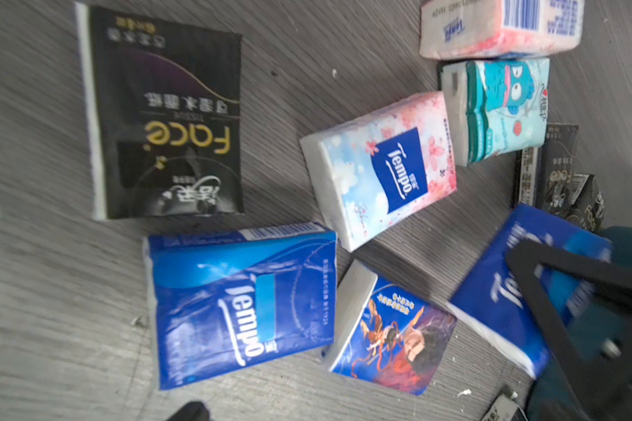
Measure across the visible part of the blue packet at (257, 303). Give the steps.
True size ≈ 7.2 cm
Edges: (150, 313), (335, 296)
Apparent size = sqrt((335 - 150)^2 + (313 - 296)^2) = 186 px
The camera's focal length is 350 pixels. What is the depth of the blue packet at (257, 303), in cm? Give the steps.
Depth = focal length * true size / apparent size = 350 * 7.2 / 186 = 13.5 cm
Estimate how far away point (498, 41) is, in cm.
16.3
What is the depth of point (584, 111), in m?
0.303
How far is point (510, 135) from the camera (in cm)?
20.7
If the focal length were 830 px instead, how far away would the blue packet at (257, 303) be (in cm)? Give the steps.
Depth = focal length * true size / apparent size = 830 * 7.2 / 186 = 32.1 cm
